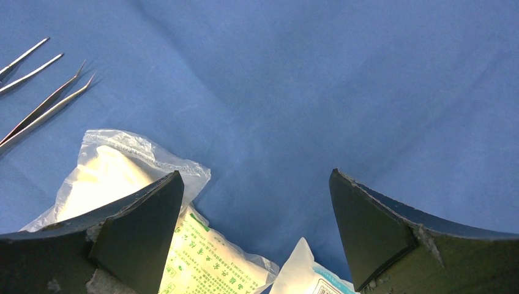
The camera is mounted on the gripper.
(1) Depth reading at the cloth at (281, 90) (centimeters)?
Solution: 22.2 cm
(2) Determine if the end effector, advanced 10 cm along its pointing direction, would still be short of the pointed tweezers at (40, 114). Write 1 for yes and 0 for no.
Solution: 0
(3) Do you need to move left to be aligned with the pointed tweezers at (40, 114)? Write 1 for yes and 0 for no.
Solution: 1
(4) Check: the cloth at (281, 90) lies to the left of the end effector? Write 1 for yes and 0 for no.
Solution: 0
